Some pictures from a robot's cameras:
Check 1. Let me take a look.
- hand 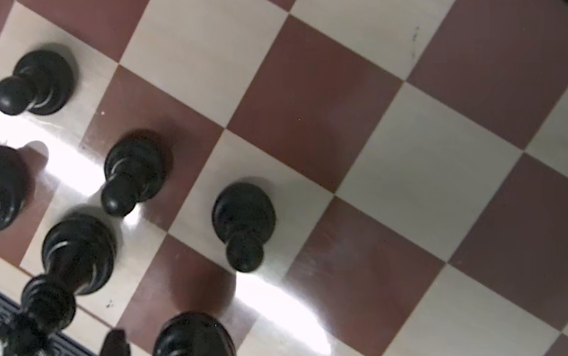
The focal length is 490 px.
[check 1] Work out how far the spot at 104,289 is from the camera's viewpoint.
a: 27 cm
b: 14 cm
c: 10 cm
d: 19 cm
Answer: b
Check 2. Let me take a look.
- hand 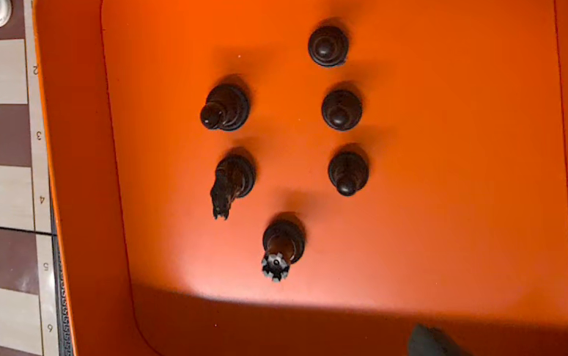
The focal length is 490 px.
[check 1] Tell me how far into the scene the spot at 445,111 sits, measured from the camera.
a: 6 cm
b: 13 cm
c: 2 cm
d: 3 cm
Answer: b
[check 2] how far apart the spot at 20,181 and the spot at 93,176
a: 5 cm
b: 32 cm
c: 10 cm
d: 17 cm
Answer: a
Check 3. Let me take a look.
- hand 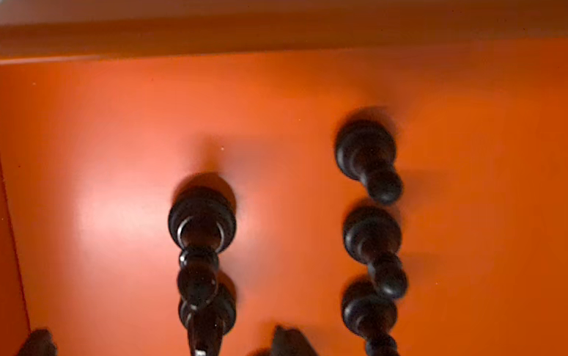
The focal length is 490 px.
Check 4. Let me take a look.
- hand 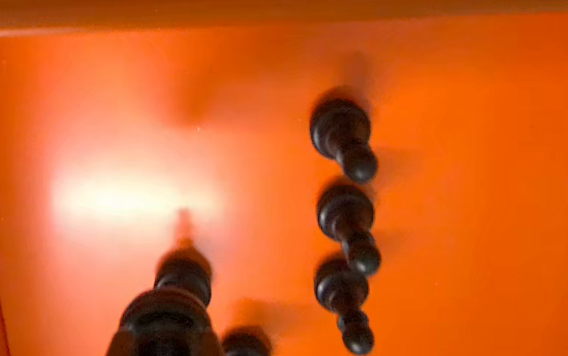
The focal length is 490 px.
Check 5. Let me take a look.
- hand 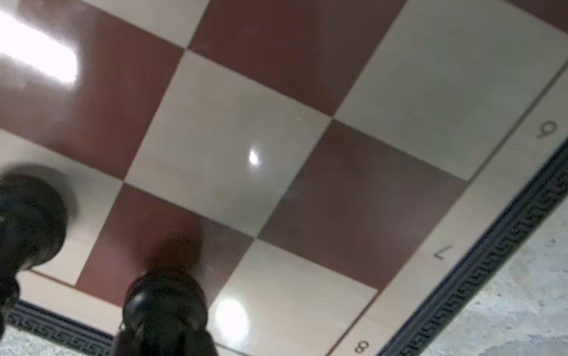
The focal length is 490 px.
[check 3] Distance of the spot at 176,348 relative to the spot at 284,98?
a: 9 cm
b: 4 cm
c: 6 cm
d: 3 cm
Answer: a
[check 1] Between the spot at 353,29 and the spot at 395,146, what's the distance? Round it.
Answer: 3 cm
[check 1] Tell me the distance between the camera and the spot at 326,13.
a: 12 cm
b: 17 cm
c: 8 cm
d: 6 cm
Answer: a
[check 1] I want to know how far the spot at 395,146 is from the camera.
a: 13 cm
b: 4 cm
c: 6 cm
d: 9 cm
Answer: a
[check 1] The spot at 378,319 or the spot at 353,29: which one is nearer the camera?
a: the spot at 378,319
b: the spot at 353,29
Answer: b
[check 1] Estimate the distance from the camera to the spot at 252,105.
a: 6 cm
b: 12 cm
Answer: b
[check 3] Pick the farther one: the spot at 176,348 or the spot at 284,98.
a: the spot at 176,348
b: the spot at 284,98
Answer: a
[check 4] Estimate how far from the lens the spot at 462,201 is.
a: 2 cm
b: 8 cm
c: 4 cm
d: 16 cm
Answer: d
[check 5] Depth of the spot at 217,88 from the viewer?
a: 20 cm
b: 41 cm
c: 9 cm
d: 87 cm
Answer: c
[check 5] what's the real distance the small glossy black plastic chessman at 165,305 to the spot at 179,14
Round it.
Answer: 5 cm
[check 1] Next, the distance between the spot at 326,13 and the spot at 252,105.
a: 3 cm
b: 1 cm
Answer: a
